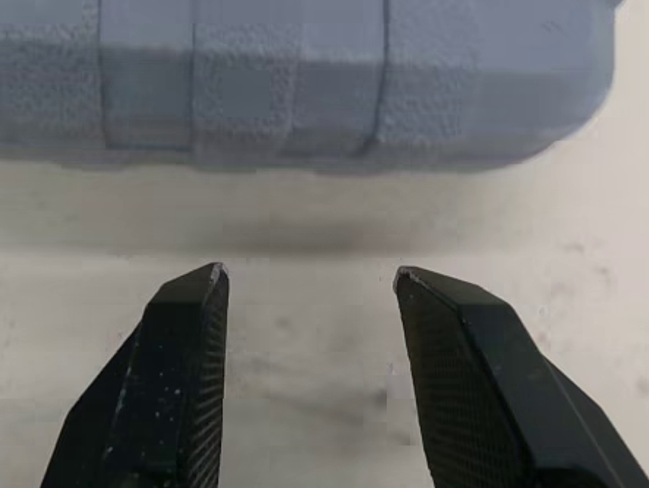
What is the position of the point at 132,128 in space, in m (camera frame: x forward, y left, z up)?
(0.087, 0.030, 0.018)

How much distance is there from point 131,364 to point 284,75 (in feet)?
0.164

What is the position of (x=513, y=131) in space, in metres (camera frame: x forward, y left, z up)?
(0.102, -0.032, 0.019)

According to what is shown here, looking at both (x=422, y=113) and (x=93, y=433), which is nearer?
(x=93, y=433)

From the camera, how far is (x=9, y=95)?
81 mm

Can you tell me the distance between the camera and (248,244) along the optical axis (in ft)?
0.389

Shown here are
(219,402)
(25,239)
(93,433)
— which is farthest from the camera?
(25,239)

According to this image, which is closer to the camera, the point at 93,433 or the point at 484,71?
the point at 93,433

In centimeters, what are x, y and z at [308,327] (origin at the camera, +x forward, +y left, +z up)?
(12.1, 0.4, -1.8)

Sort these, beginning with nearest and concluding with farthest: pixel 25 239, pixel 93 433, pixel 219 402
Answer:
pixel 93 433 → pixel 219 402 → pixel 25 239

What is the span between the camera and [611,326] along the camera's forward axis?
0.135 m

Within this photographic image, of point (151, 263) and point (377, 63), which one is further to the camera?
point (151, 263)

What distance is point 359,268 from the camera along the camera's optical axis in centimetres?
12.3

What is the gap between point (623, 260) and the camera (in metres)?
0.135

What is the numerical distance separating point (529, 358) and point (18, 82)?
0.080 metres

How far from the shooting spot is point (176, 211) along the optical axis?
116 mm

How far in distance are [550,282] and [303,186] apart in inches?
2.32

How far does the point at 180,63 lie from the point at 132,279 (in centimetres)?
4.9

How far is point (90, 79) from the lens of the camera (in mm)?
83

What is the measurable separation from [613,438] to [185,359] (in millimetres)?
48

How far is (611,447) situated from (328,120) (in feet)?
0.191

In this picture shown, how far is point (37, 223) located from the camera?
4.36 inches

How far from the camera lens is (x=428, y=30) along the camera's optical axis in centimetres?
9.4
